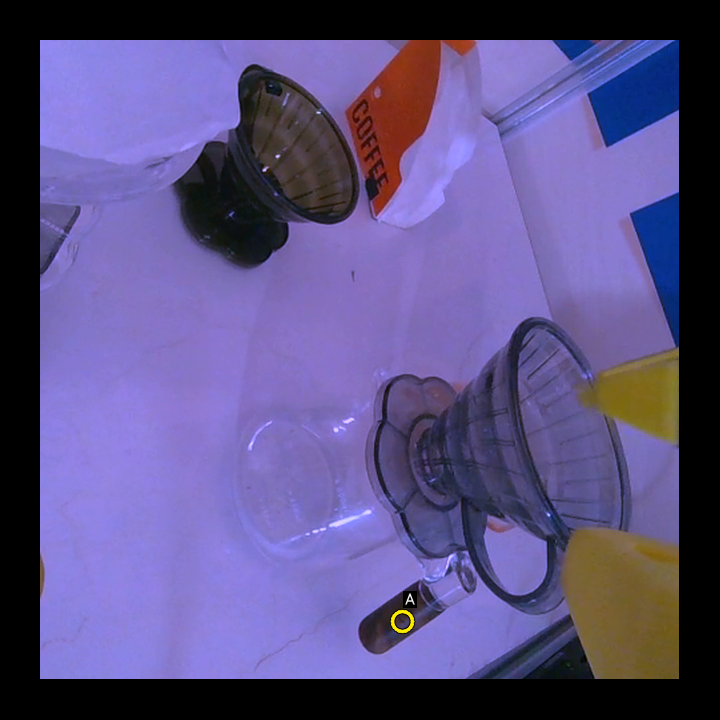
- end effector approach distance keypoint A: 0.128 metres
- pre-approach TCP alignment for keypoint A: right by 0.058 metres and down by 0.184 metres
